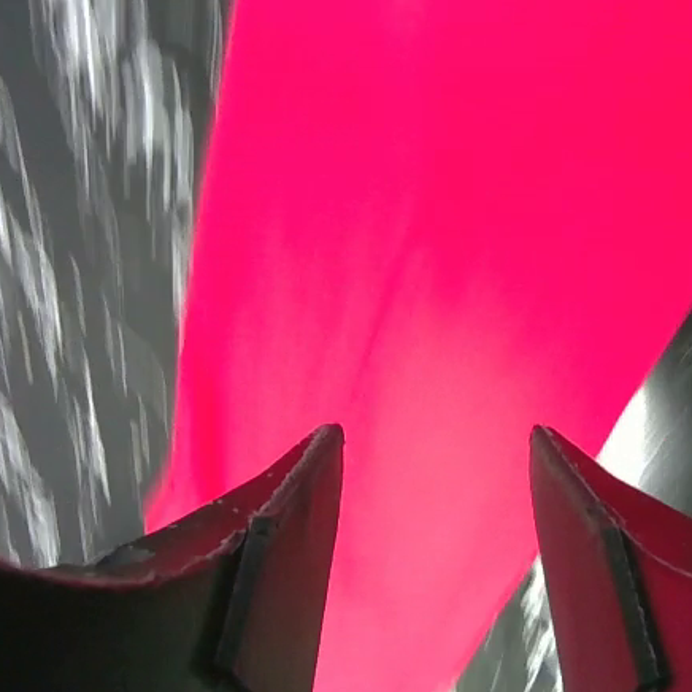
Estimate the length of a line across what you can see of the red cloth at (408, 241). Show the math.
Physical span ≈ 22.4 cm
Endpoints: (215, 130), (642, 377)
Span in pixels = √((642 − 215)² + (377 − 130)²) = 493 px
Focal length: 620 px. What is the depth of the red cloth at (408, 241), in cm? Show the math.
Depth = focal length × physical span / span in pixels = 620 × 22.4 / 493 = 28.2 cm
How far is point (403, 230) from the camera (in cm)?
27.6
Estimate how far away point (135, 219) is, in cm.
31.7
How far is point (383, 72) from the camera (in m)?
0.256
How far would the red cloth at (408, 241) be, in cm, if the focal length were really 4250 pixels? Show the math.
Depth = focal length × physical span / span in pixels = 4250 × 22.4 / 493 = 193.1 cm
